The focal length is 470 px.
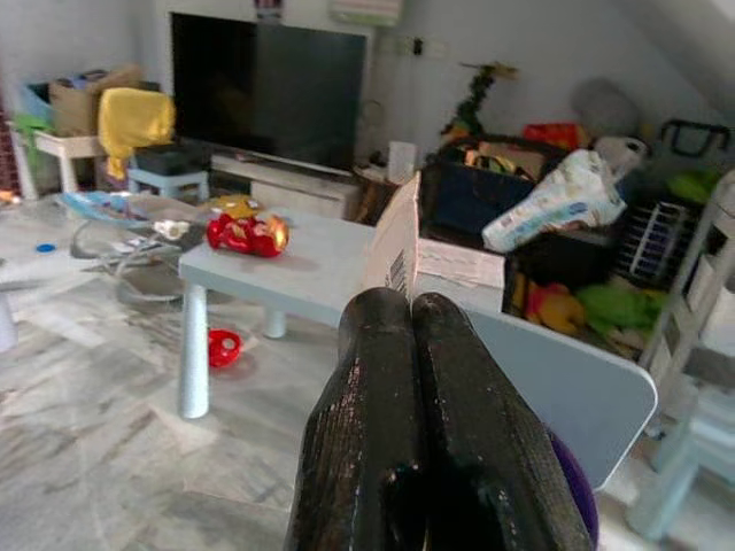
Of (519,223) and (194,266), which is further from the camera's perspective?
(519,223)

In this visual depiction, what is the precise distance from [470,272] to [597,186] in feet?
1.778

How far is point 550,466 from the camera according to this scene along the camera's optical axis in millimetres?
61

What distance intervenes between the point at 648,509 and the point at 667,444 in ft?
0.792

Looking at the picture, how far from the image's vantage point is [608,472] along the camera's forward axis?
0.604 meters

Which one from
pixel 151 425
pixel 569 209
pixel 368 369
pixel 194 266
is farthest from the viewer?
pixel 569 209

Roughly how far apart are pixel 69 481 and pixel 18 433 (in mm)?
218

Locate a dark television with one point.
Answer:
[267, 77]

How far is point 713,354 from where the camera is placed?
1227mm

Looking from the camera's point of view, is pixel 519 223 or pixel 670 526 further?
pixel 519 223

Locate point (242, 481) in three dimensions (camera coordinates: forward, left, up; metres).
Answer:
(1.108, 0.303, -0.493)

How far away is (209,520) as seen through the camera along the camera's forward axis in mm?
1013

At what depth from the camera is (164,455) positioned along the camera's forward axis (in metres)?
1.142

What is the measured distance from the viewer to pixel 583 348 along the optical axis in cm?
59.9

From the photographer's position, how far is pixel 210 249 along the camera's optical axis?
1104 millimetres

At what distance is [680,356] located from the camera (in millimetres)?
1311

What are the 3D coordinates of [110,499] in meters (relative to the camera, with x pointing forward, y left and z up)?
(1.024, 0.571, -0.496)

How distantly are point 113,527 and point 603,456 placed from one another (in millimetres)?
964
